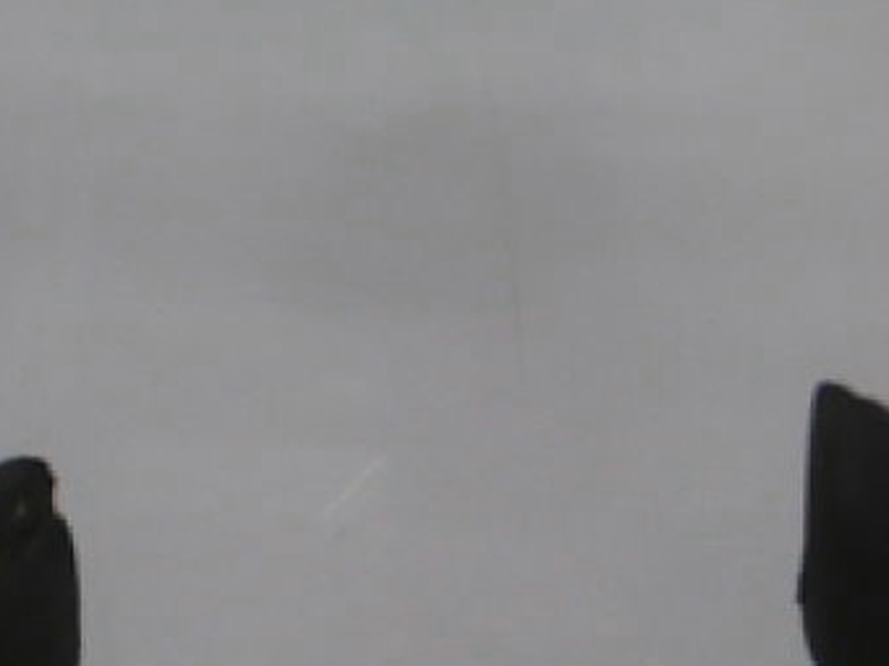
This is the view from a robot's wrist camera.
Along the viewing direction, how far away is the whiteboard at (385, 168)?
12.8 in

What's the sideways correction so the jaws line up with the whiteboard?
0.5 in to the left

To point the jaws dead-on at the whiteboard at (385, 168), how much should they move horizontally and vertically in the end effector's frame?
0.5 in to the left / 1.5 in down

